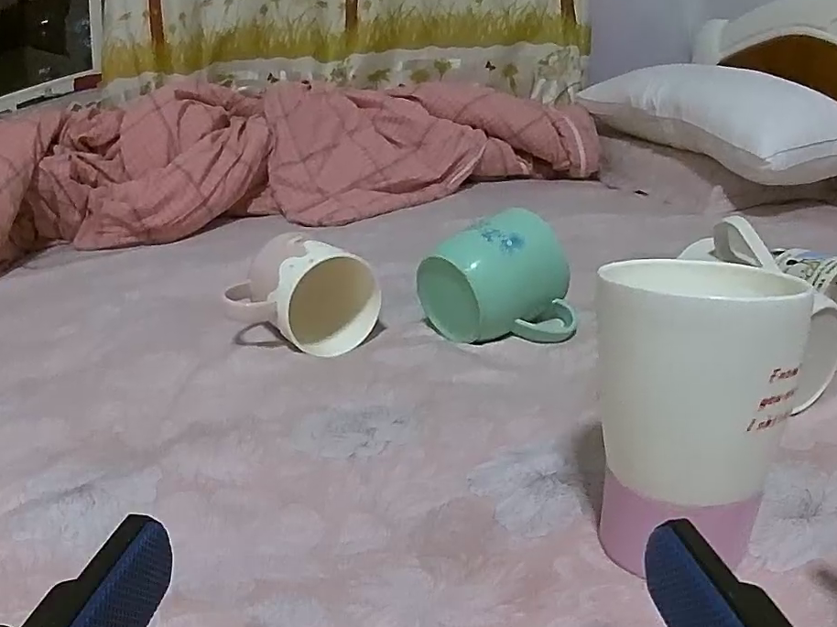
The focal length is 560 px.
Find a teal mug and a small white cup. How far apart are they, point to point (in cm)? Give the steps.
Teal mug: pixel (495, 281), depth ≈ 39.0 cm
Small white cup: pixel (317, 294), depth ≈ 41.6 cm
Offset across the image ≈ 12.9 cm
Depth offset = 41.6 − 39.0 = 2.6 cm
Distance = √(offset across the image² + depth offset²) = √(12.9² + 2.6²) = 13.2 cm
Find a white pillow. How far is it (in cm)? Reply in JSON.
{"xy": [770, 128], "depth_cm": 71.6}
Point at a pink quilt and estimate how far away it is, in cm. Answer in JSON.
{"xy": [93, 178], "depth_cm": 90.8}
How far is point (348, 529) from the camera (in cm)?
22.7
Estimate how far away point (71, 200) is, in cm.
89.5
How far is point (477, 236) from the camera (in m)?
0.401
